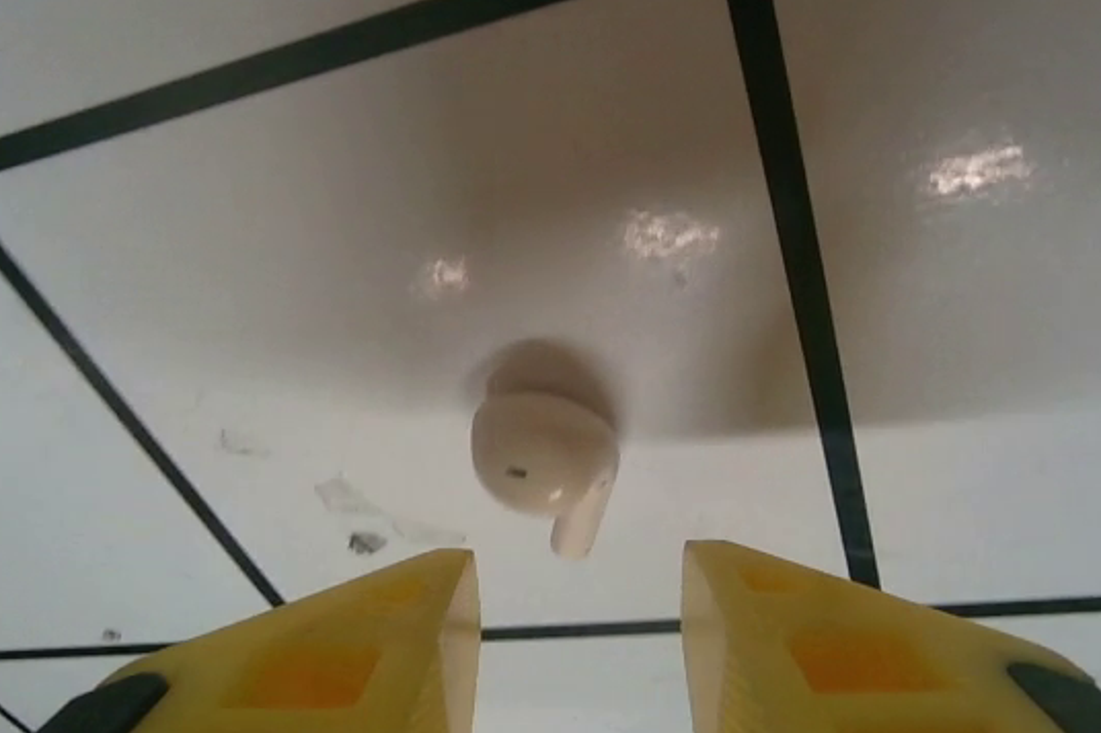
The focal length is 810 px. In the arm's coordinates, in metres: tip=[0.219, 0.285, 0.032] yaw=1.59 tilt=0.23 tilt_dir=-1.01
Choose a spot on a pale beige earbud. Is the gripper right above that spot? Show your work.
Pale beige earbud: at (545, 456)
Where the gripper would land: (596, 501)
Gap right in the image ≈ -0.007 m
Gap up in the image ≈ 0.008 m
Image right, in the arm's axes = (cos(yaw), sin(yaw)) = (cos(1.59), sin(1.59)) = (-0.019, 1.000)
Image up, in the arm's axes = (-sin(yaw), cos(yaw)) = (-1.000, -0.019)
Move = gap right × image right + gap up × image up = -0.007 × (-0.019, 1.000) + 0.008 × (-1.000, -0.019) = (-0.008, -0.007) m
Target = tip + move = (0.219, 0.285) + (-0.008, -0.007) = (0.211, 0.278) m
Length of the move = √((-0.008)² + (-0.007)²) = 0.011 m
Lined up (within 0.02 m)? 0.011 < 0.02, so yes
